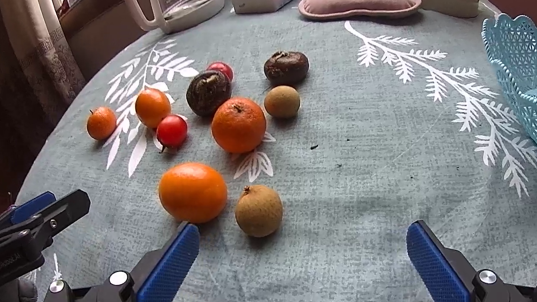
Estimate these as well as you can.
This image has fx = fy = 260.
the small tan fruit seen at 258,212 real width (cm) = 2.5
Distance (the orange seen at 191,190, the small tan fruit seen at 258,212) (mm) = 40
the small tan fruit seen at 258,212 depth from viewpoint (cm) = 12.5
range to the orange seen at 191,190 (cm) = 13.1
